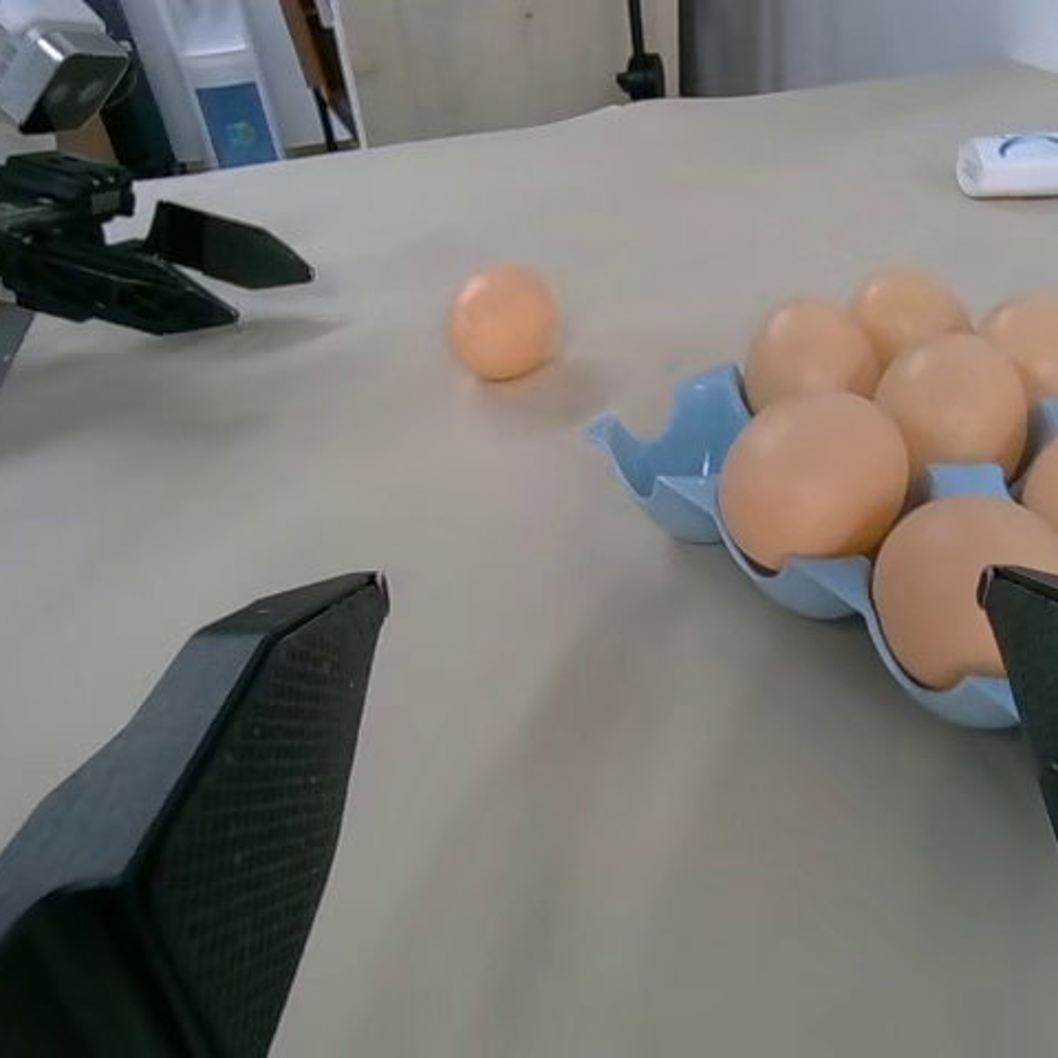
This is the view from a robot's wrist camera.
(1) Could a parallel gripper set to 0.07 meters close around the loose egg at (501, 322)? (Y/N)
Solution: Y
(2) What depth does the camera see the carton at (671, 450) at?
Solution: 25.9 centimeters or so.
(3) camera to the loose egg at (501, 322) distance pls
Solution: Looks like 32.3 centimeters.
